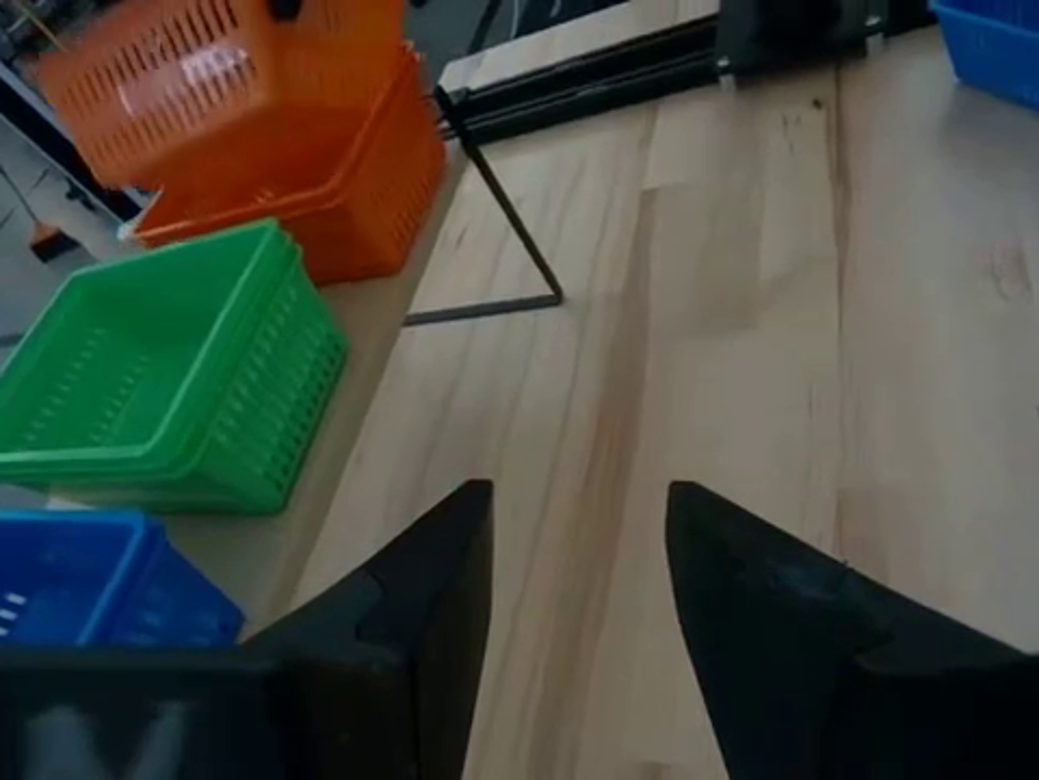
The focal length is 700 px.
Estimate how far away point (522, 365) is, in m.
0.50
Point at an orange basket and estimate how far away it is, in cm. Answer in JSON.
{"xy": [189, 79], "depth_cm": 31.4}
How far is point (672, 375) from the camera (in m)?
0.44
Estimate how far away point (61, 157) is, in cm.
285.3
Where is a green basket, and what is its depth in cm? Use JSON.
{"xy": [156, 443], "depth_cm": 23.3}
